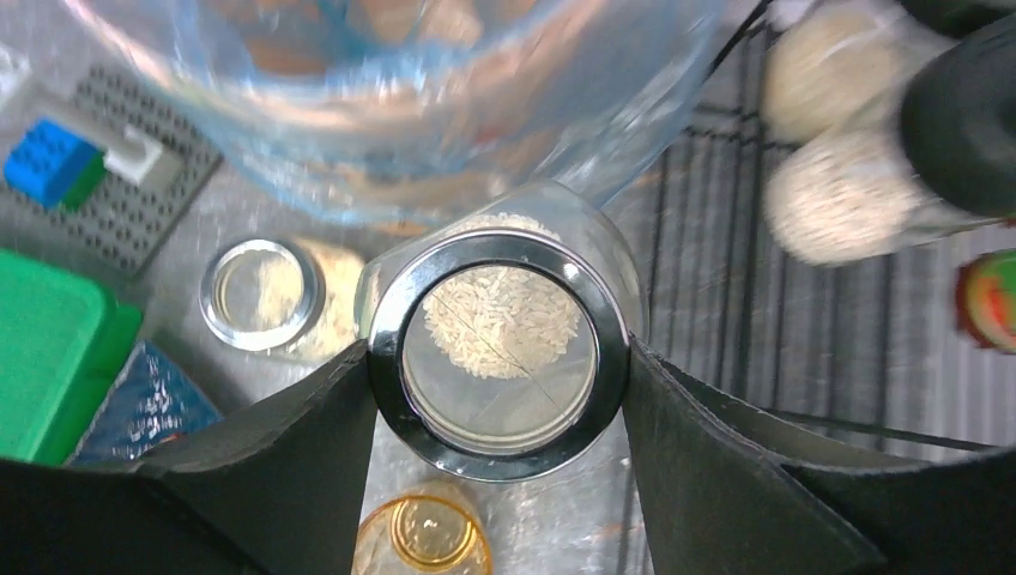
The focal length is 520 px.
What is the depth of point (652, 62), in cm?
20.0
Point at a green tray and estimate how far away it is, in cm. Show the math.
Position in the image: (68, 330)
Edges: (70, 273), (70, 453)
Span in pixels = 453 − 273 = 180 px
True span ≈ 12.3 cm
Distance from the camera = focal length × true span ÷ span in pixels = 520 × 12.3 ÷ 180 = 35.5 cm
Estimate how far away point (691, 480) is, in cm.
9.3
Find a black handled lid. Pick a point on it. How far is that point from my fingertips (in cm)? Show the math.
Where the fingertips would meet: at (500, 348), depth ≈ 14.9 cm
Black handled lid: at (957, 110), depth ≈ 16.4 cm
Ahead = object depth − fingertip depth = 16.4 − 14.9 = 1.5 cm
Right of the fingertips ≈ 14.6 cm
Down from the fingertips ≈ -7.4 cm
Distance = √(ahead² + right² + down²) = √(1.5² + 14.6² + (-7.4)²) = 16.4 cm
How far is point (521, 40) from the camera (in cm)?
16.3
